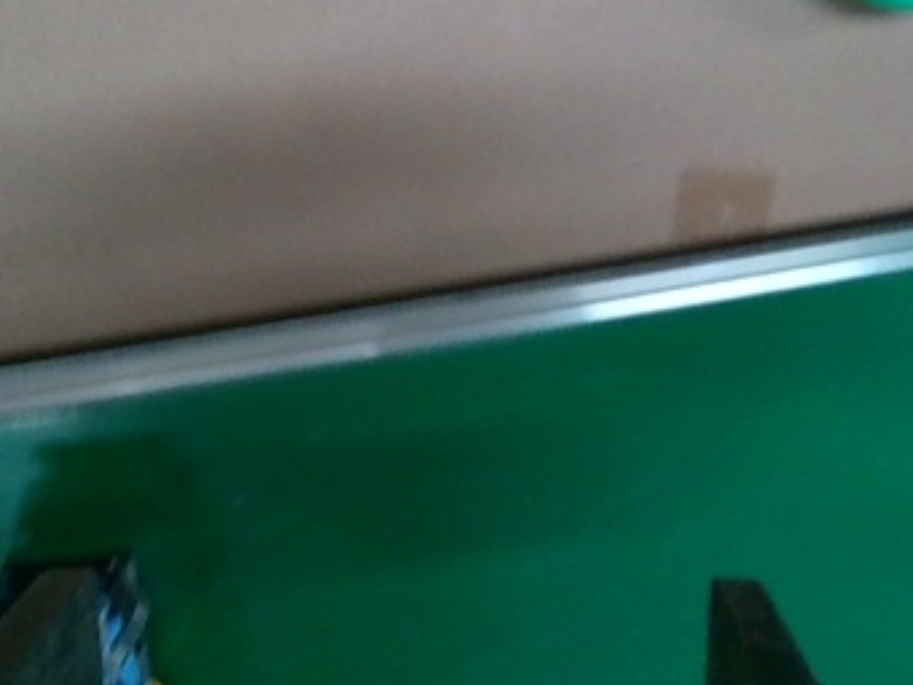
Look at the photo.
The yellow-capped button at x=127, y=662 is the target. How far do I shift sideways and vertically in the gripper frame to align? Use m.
In the tool frame, pointing the fingers straight at the yellow-capped button at x=127, y=662 calls for a shift of 0.074 m left and 0.054 m down.
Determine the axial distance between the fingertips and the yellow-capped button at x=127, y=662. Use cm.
The gripper's remaining advance to be level with the yellow-capped button at x=127, y=662 is 8.0 cm.
